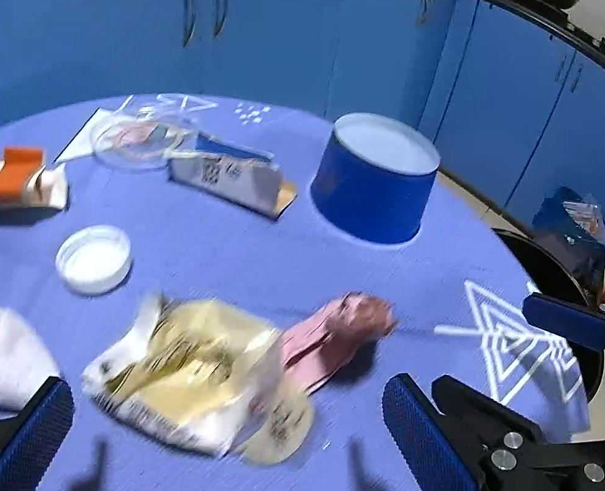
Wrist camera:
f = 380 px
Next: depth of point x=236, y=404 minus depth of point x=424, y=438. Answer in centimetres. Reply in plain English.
Approximately 5.1 centimeters.

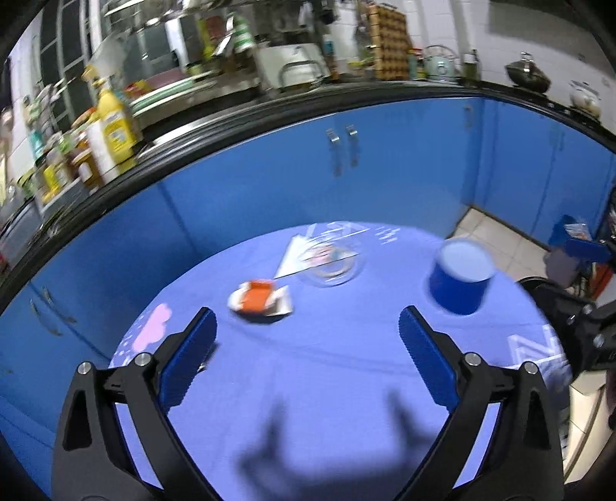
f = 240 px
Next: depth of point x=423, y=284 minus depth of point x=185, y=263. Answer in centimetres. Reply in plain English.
Approximately -16.2 centimeters.

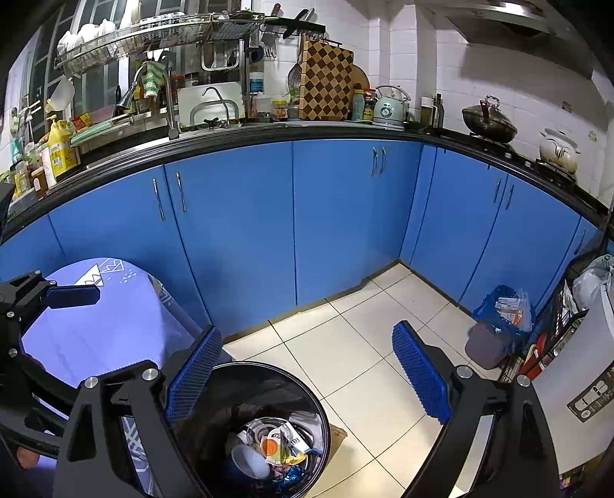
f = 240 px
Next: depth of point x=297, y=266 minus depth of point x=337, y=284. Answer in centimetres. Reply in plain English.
Approximately -19.1 centimeters.

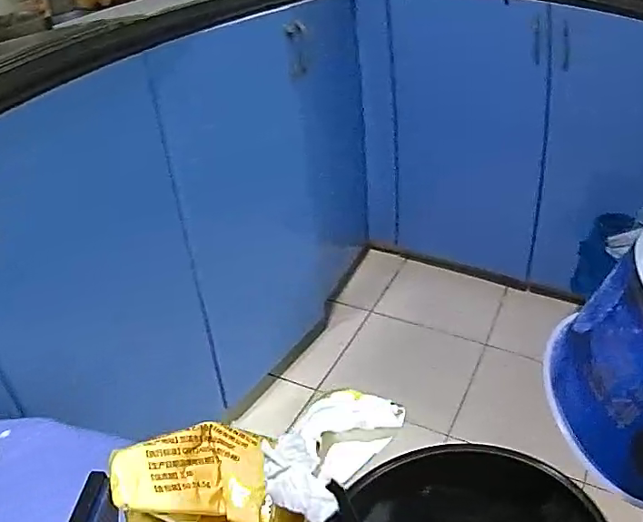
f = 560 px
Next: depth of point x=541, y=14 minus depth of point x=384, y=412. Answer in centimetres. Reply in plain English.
Approximately 95.5 centimeters.

